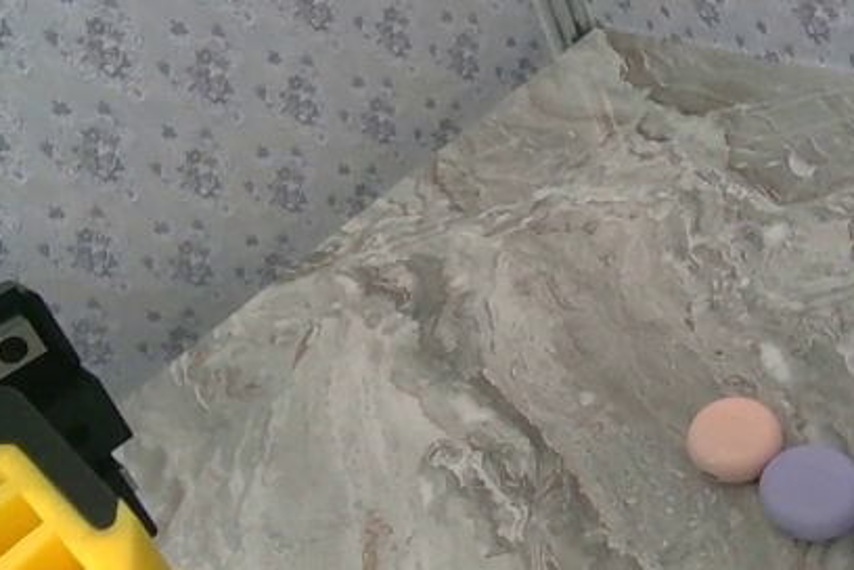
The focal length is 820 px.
The pale pink puck is roughly 1.8 inches across.
